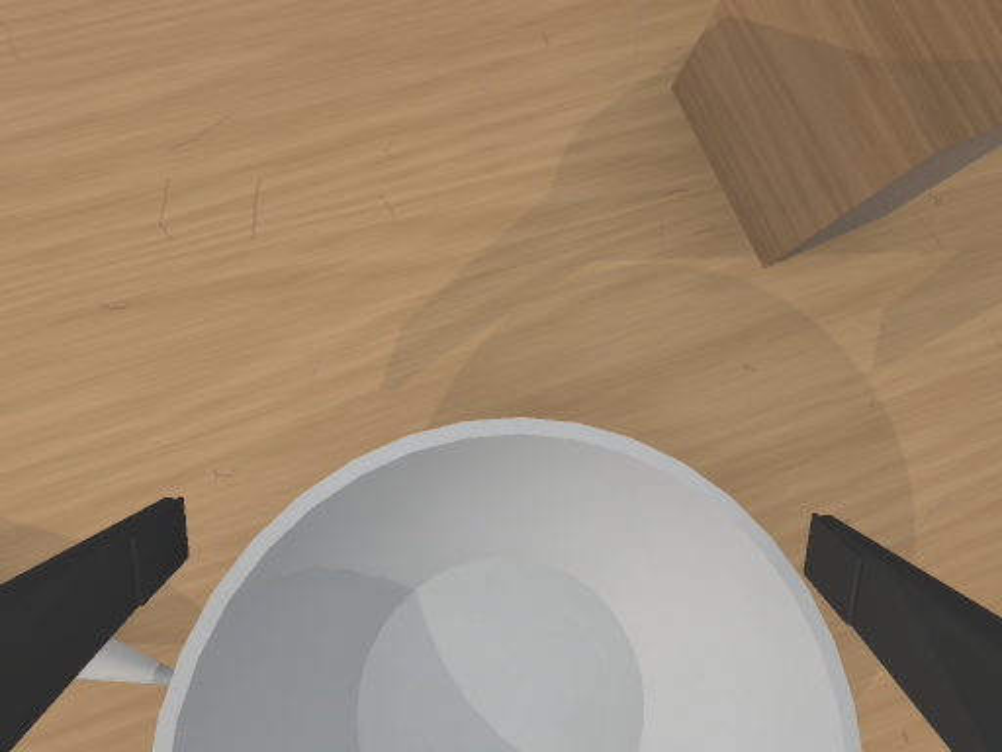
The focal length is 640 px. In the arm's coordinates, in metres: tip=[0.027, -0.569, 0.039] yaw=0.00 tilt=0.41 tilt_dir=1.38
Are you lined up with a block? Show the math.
Block: at (840, 108)
Spot straight below the gripper: (487, 525)
Error right in the image ~ 0.063 m
Error up in the image ~ 0.080 m
Image right, in the arm's axes = (cos(yaw), sin(yaw)) = (cos(0.00), sin(0.00)) = (1.000, 0.000)
Image up, in the arm's axes = (-sin(yaw), cos(yaw)) = (0.000, 1.000)
Move = error right * image right + error up * image up = 0.063 * (1.000, 0.000) + 0.080 * (0.000, 1.000) = (0.063, 0.080) m
Target = tip + move = (0.027, -0.569) + (0.063, 0.080) = (0.090, -0.489) m
Length of the move = sqrt(0.063**2 + 0.080**2) = 0.102 m
Lined up (within 0.02 m)? 0.102 >= 0.02, so no
